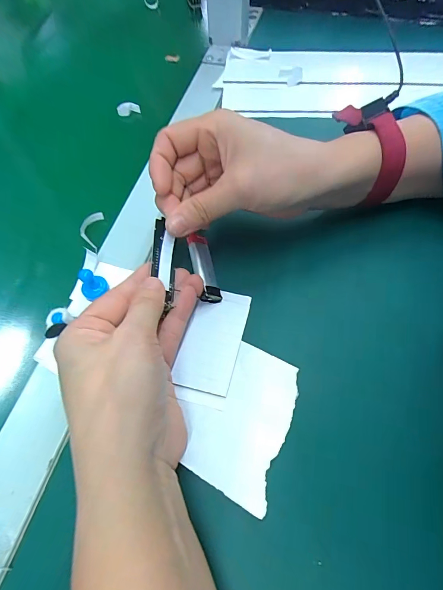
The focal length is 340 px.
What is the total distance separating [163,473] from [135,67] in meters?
1.13

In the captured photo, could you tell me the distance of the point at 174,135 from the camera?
21.3cm

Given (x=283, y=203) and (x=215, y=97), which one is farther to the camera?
(x=215, y=97)

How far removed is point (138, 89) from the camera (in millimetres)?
1003

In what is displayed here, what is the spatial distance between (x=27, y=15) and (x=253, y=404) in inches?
34.95

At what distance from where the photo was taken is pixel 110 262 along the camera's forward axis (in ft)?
1.04

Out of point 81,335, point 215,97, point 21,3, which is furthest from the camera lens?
point 21,3

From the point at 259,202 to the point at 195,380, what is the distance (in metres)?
0.12

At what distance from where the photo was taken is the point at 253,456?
18.6cm

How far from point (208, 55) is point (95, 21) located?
2.239 ft

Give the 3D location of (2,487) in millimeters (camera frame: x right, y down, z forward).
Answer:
(-121, 106, 186)

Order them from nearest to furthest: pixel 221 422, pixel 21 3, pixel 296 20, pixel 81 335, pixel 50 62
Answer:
pixel 81 335 < pixel 221 422 < pixel 296 20 < pixel 21 3 < pixel 50 62

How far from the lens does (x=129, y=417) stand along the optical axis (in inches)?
5.50

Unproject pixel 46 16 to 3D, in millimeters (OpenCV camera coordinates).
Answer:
(-377, -600, 729)

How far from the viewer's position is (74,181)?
2.929 ft

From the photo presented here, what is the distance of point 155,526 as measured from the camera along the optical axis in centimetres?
13.2

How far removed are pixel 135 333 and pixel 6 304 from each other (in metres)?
0.87

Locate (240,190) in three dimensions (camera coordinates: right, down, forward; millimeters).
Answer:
(11, -62, 200)

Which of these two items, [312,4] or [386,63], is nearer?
[386,63]

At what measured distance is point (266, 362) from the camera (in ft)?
0.70

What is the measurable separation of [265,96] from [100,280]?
0.29m

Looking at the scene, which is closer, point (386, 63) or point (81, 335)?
point (81, 335)

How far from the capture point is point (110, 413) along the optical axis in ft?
0.45
